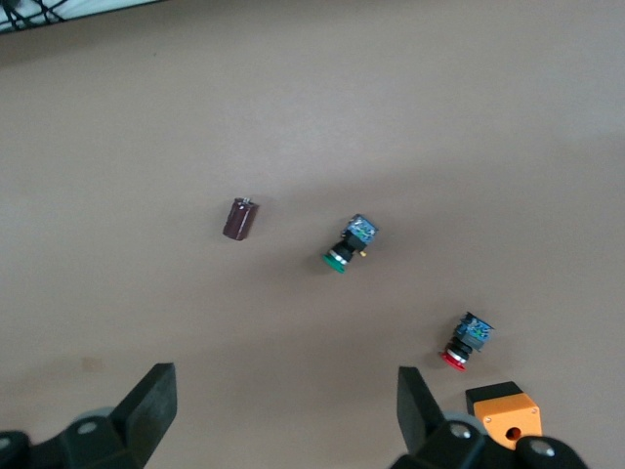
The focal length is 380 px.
So how far away from us is point (210, 299) in this picture? Reply in plain English.
About 54.3 centimeters from the camera.
Guess how far point (370, 418) is from the lens. Reply in plain English.
Its depth is about 58.0 centimeters.
Point (373, 105) from point (39, 363), distance? Reply in plain English.
Best guess: 61.3 centimeters.
how far is point (481, 111) from point (267, 102) in real life
Reply in plain English.
That's roughly 28.4 centimeters.
